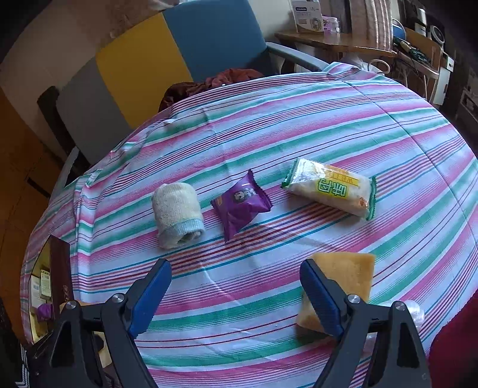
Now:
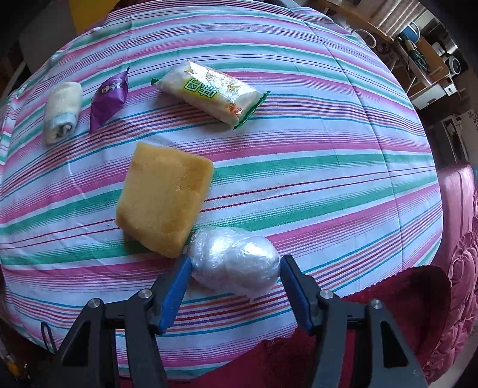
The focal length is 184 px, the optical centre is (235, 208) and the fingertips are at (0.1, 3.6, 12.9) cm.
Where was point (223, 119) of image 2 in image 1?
[355, 213]
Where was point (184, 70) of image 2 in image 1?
[307, 171]
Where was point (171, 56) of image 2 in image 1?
[275, 152]
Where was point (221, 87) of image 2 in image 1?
[346, 184]
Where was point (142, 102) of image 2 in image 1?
[274, 205]
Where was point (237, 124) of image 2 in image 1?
[368, 215]
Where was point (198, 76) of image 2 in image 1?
[322, 176]
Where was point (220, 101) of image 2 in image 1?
[351, 197]
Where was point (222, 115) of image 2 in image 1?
[354, 209]
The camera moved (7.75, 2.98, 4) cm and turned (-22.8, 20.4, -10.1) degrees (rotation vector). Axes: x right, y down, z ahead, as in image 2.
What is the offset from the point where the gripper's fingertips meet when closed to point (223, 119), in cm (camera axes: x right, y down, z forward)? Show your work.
Same point in image 1: (355, 213)
Lens distortion: too large to triangulate
Depth by eye ~ 14.9 cm
Right of the camera ~ -1.0 cm
Down from the camera ~ -7.9 cm
Offset = (right, down, depth) - fingertips = (-1.0, -7.9, 14.9) - (0.1, 3.6, 12.9) = (-1.1, -11.5, 2.0) cm
Between the fingers? no
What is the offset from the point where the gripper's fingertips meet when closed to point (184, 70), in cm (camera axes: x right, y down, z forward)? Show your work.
Same point in image 1: (307, 171)
Lens distortion: too large to triangulate
Depth by eye ~ 14.1 cm
Right of the camera ~ -5.1 cm
Down from the camera ~ -13.8 cm
Offset = (right, down, depth) - fingertips = (-5.1, -13.8, 14.1) - (0.1, 3.6, 12.9) = (-5.2, -17.4, 1.2) cm
Between the fingers? no
